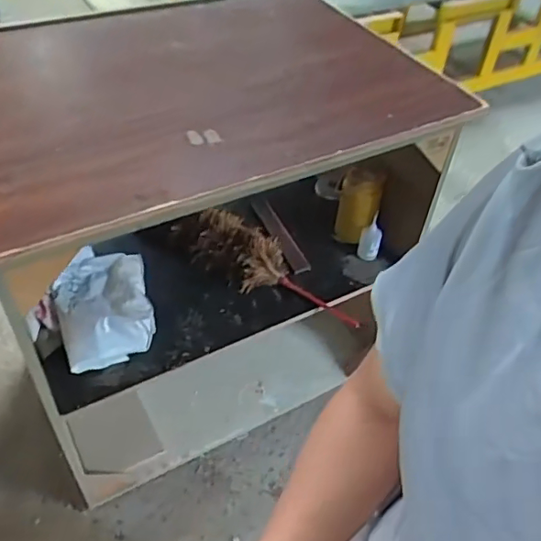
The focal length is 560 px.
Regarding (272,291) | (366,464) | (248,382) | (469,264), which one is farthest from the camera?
(248,382)

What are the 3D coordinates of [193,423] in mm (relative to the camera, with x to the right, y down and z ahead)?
(-209, 411, 1503)

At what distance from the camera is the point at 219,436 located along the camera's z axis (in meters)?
1.52

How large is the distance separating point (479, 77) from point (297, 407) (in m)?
1.91

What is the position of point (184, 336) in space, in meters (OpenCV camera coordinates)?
(-0.185, 0.141, 1.201)

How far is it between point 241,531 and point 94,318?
650 millimetres

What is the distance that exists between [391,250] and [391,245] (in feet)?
0.05

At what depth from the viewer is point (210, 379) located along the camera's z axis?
5.042 ft

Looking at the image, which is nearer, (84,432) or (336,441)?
(336,441)

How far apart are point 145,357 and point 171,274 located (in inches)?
8.22

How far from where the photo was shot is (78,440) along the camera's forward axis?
133.0 centimetres

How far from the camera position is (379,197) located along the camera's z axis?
52.51 inches

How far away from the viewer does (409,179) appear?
1.21 metres

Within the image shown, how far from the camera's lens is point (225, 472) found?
4.826 ft

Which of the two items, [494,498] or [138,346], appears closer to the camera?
[494,498]

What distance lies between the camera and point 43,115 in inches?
37.60

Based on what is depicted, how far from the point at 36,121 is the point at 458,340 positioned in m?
0.89

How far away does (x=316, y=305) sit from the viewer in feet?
4.23

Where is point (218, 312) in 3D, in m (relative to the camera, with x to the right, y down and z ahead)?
(-0.117, 0.094, 1.255)

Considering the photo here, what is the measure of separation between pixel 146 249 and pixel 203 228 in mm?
141

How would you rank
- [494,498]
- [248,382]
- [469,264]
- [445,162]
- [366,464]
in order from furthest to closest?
[248,382] > [445,162] > [366,464] > [469,264] > [494,498]

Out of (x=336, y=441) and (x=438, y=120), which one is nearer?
(x=336, y=441)

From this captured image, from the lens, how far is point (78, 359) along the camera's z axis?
1.10 metres
